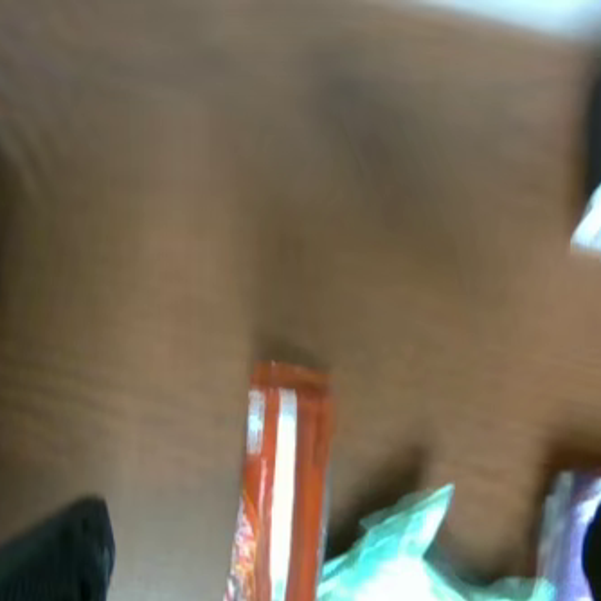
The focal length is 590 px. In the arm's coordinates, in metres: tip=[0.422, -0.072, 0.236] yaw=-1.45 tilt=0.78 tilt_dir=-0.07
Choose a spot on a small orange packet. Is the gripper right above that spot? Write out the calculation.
Small orange packet: at (278, 546)
Spot straight below the gripper: (265, 518)
Gap right in the picture ≈ 0.007 m
Gap up in the picture ≈ -0.013 m
Picture right, in the arm's axes = (cos(yaw), sin(yaw)) = (cos(-1.45), sin(-1.45)) = (0.121, -0.993)
Picture up, in the arm's axes = (-sin(yaw), cos(yaw)) = (0.993, 0.121)
Move = gap right × picture right + gap up × picture up = 0.007 × (0.121, -0.993) + (-0.013) × (0.993, 0.121) = (-0.012, -0.009) m
Goal = tip + move = (0.422, -0.072) + (-0.012, -0.009) = (0.410, -0.081) m
Distance to move = √((-0.012)² + (-0.009)²) = 0.015 m
Lined up (within 0.02 m)? 0.015 < 0.02, so yes
